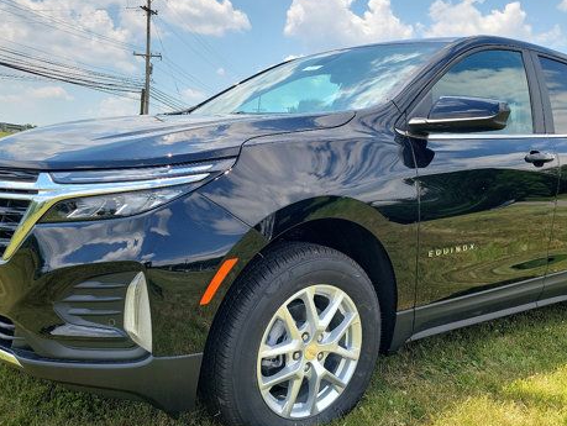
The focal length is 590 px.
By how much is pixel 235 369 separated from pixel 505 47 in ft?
8.08

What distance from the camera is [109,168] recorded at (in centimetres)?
209

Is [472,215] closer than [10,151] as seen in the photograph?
No

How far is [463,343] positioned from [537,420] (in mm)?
1043

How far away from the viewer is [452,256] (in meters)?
2.81

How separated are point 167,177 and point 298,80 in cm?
154

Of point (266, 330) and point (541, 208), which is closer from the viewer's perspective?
point (266, 330)

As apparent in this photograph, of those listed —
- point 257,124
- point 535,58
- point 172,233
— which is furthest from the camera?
point 535,58

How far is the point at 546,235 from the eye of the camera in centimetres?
329

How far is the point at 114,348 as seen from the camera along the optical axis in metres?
2.04

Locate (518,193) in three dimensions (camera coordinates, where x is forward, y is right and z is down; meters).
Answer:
(3.09, 1.25, -0.11)

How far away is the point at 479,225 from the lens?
290cm

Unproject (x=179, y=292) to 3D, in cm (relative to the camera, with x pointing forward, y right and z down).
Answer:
(204, -36, 27)

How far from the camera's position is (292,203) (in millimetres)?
2255

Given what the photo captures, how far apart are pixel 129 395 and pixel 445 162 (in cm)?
172

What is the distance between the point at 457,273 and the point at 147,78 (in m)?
36.2

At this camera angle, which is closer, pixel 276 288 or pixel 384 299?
pixel 276 288

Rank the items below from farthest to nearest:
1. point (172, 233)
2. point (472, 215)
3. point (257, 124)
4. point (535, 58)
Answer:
point (535, 58)
point (472, 215)
point (257, 124)
point (172, 233)

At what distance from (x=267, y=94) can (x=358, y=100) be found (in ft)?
2.50

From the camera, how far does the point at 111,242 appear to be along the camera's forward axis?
1990 mm

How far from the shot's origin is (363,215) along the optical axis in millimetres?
2454

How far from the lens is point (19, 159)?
223cm

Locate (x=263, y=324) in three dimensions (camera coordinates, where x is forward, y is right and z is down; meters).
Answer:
(2.21, -0.07, 0.42)
